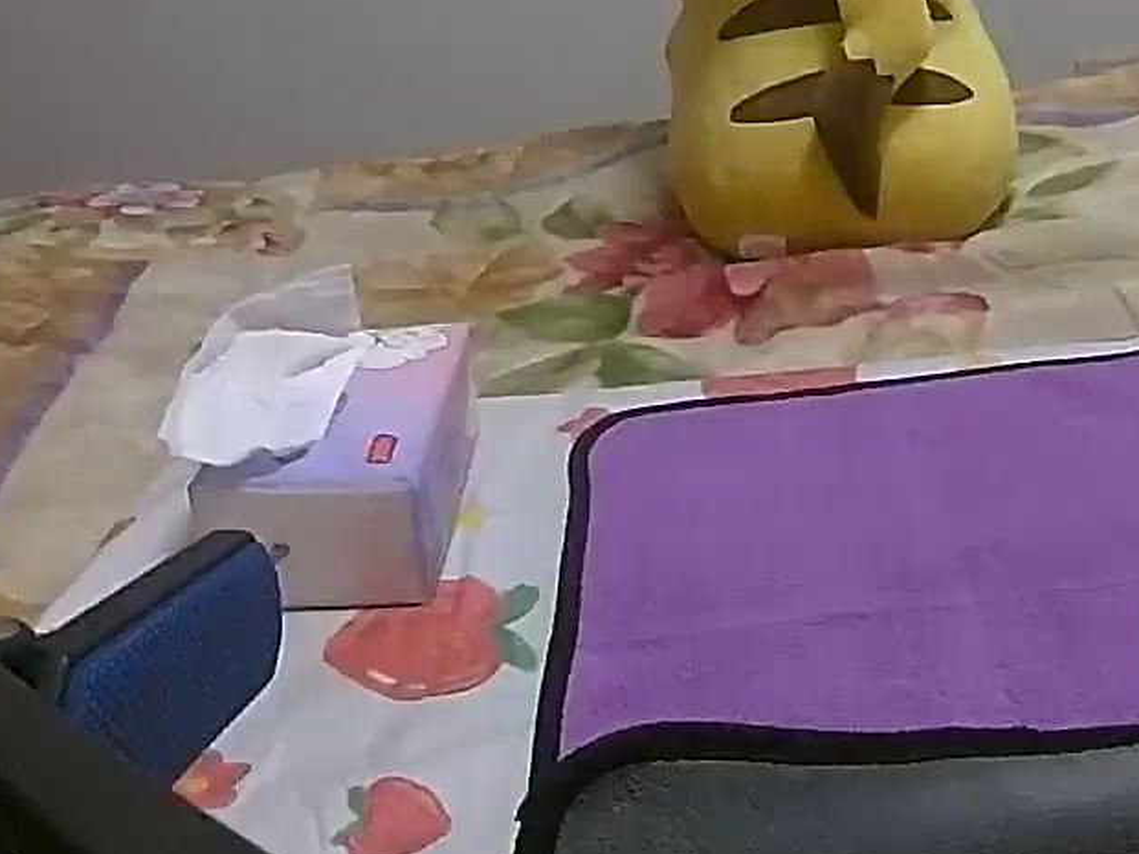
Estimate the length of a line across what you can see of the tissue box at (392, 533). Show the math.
Physical span ≈ 7.4 cm
Edges: (326, 428), (430, 593)
Span in the image = √((430 − 326)² + (593 − 428)²) = 195 px
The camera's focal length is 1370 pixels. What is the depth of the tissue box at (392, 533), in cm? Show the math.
Depth = focal length × physical span ÷ span in the image = 1370 × 7.4 ÷ 195 = 52.0 cm
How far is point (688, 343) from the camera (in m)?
0.777
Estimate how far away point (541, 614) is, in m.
0.490
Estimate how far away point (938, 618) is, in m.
0.462
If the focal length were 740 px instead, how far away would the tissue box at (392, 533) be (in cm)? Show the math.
Depth = focal length × physical span ÷ span in the image = 740 × 7.4 ÷ 195 = 28.1 cm
